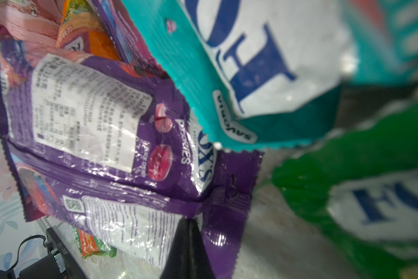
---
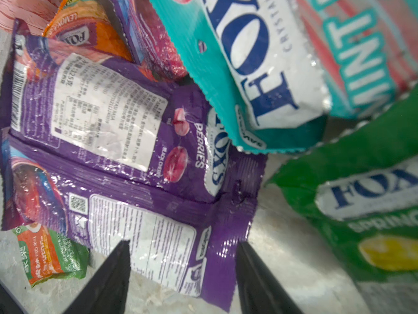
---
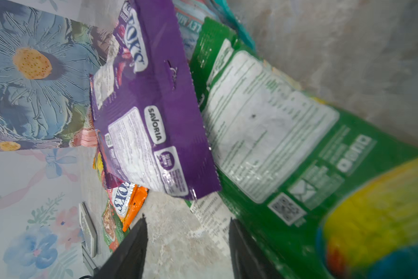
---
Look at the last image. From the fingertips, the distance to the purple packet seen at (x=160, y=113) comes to sixty-seven millimetres.
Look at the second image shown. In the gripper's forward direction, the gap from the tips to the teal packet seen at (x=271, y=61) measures thirteen millimetres.
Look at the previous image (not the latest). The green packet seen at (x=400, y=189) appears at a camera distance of sixty-five millimetres.
